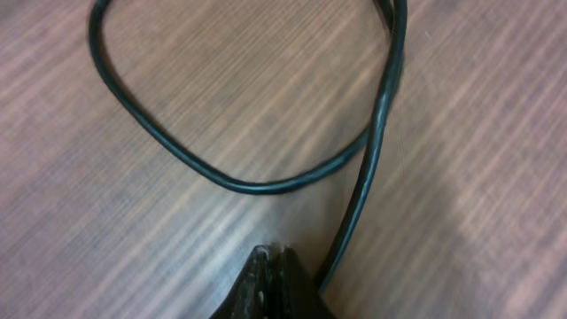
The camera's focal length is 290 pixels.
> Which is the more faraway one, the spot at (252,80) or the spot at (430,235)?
spot at (252,80)
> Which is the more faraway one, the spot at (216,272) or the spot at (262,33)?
spot at (262,33)
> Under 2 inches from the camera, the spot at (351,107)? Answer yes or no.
no
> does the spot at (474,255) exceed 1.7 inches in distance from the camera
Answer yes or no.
yes
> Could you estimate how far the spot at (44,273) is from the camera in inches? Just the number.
4.0
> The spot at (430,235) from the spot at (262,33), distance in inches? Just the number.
4.2
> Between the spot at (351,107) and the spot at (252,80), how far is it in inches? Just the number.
1.7
